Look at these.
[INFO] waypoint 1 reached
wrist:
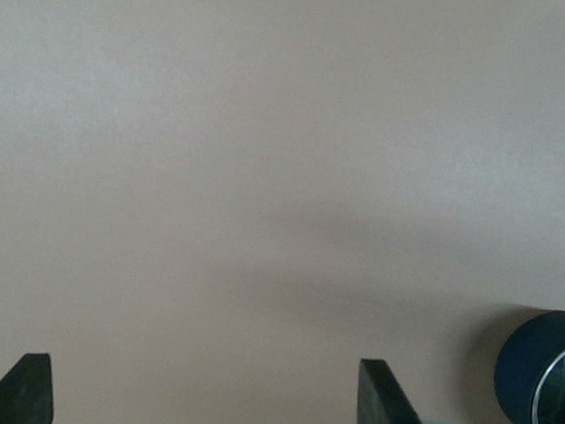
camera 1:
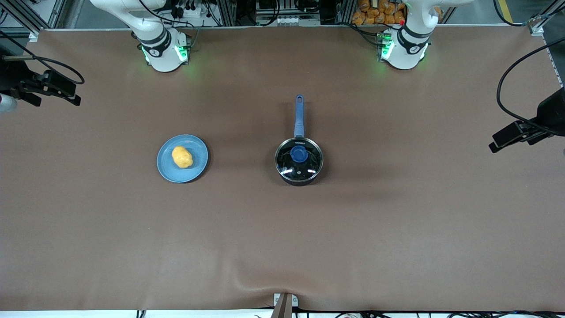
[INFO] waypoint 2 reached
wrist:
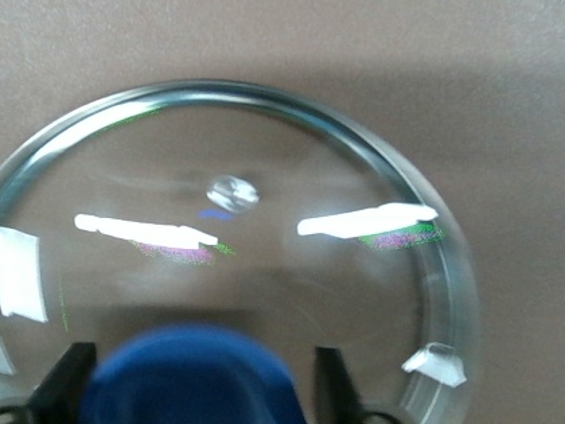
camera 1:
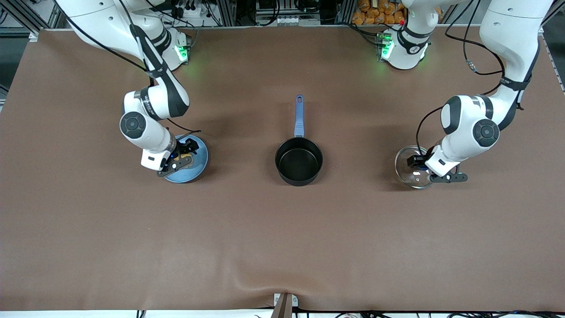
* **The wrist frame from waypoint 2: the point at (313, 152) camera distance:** 6.6 inches.
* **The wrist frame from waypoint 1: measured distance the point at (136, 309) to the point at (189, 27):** 12.8 inches.
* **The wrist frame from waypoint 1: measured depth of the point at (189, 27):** 22.3 inches.
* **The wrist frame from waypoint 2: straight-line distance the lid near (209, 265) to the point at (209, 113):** 2.0 inches.
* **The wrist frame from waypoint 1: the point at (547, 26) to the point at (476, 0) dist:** 3.5 inches.
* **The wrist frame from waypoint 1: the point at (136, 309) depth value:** 23.5 inches.
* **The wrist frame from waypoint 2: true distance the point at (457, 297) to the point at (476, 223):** 1.1 inches.
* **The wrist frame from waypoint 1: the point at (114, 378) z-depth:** 23.8 inches.
